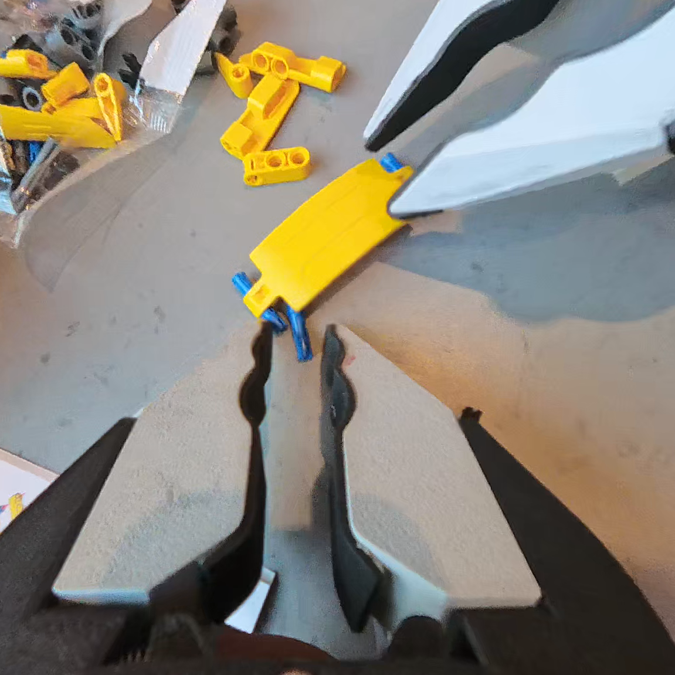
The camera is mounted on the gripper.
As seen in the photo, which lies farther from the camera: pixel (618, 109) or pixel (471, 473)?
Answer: Pixel (618, 109) is more distant.
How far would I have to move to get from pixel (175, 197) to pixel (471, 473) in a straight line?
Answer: That's roughly 14.3 cm.
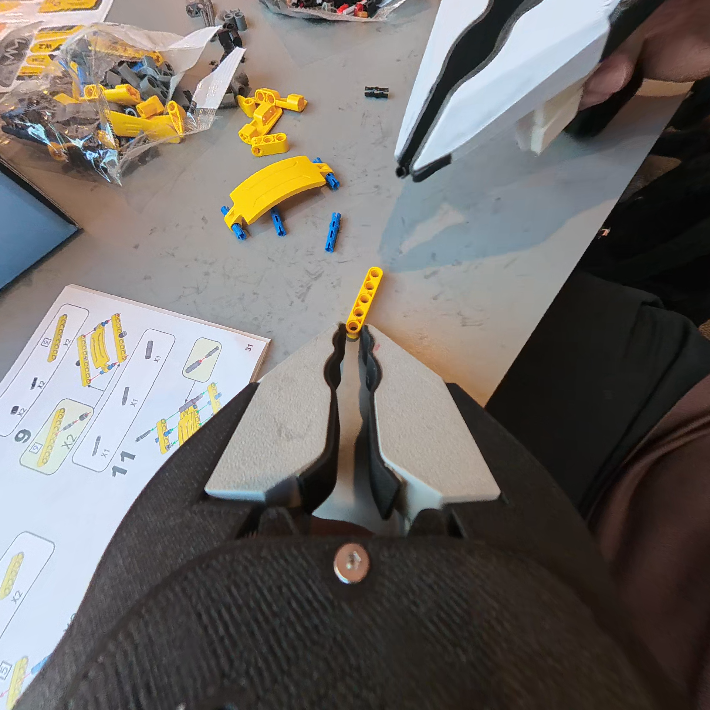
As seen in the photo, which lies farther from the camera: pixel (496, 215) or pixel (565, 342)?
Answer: Pixel (565, 342) is more distant.
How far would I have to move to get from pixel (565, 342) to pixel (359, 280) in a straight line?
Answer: That's roughly 17.9 cm.
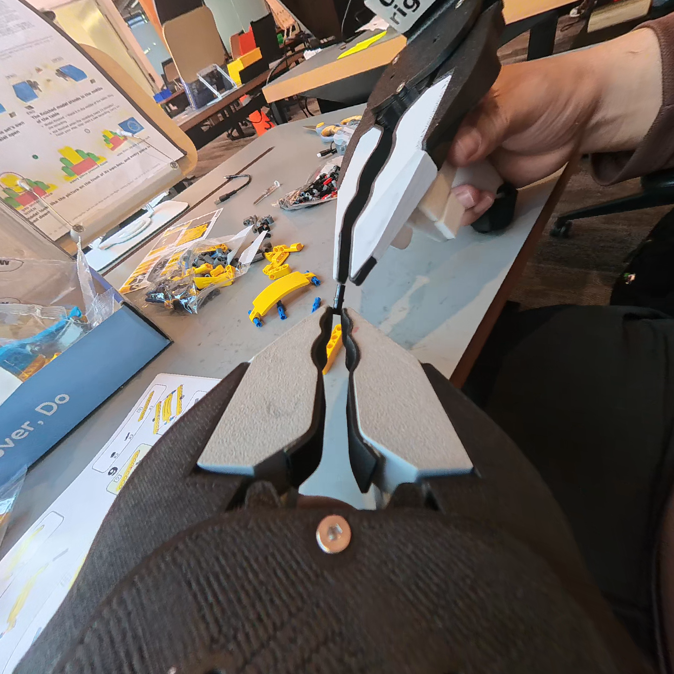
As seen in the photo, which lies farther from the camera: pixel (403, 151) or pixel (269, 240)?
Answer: Pixel (269, 240) is more distant.
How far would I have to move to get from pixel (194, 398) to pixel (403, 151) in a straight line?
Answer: That's roughly 21.5 cm.
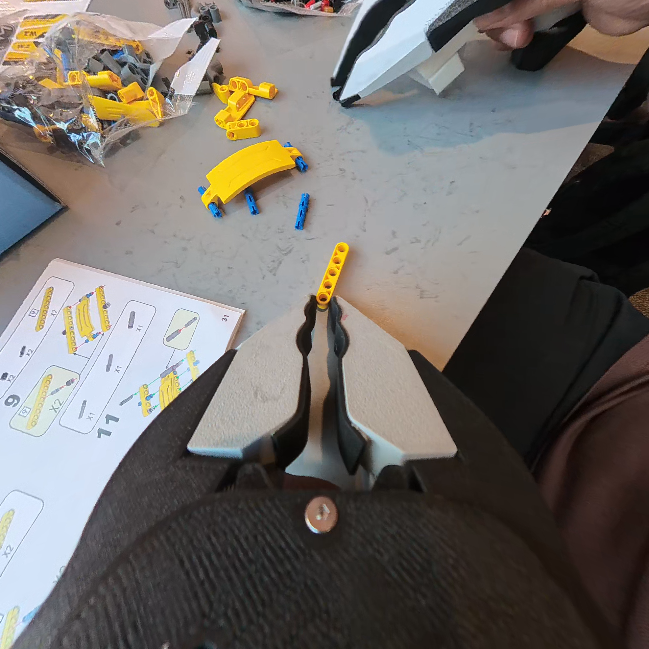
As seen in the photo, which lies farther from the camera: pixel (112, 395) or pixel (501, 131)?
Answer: Pixel (501, 131) is more distant.
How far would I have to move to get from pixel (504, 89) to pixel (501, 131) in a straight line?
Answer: That's roughly 4.2 cm.
